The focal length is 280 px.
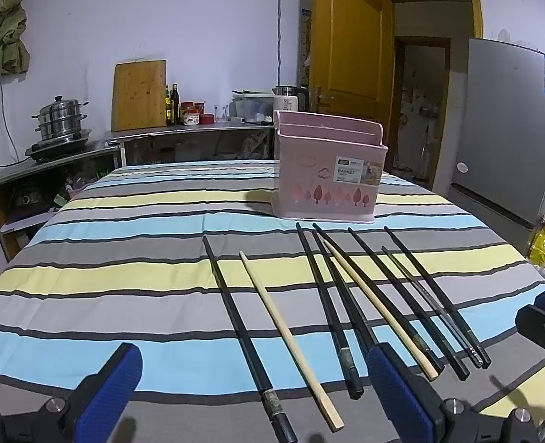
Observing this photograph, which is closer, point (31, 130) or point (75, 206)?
point (75, 206)

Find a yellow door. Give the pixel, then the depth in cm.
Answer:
[344,50], 163.8 cm

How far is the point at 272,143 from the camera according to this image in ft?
6.311

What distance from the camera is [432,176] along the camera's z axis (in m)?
2.934

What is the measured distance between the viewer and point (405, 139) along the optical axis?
360.4 centimetres

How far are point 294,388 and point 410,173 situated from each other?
4193 millimetres

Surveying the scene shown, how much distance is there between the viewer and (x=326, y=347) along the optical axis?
18.0 cm

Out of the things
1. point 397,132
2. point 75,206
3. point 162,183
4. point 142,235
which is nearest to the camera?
point 142,235

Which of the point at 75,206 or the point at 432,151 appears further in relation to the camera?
the point at 432,151

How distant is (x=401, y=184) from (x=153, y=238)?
515 mm

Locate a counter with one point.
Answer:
(83,156)

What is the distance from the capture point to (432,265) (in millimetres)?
291

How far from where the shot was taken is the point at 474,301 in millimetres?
232

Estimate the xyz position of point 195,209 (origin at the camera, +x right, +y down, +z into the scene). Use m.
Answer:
(-0.106, -0.018, 0.384)

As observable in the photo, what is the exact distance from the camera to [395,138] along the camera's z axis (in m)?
3.364

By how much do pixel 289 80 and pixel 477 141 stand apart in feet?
4.501

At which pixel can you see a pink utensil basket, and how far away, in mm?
(326, 174), 355 mm

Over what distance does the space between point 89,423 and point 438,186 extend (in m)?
3.482

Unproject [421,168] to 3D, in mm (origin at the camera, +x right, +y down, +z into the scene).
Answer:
(2182, -846, 3719)

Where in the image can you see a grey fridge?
(509, 132)

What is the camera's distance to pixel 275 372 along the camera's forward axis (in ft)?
0.521

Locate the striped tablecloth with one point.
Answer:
[119, 270]
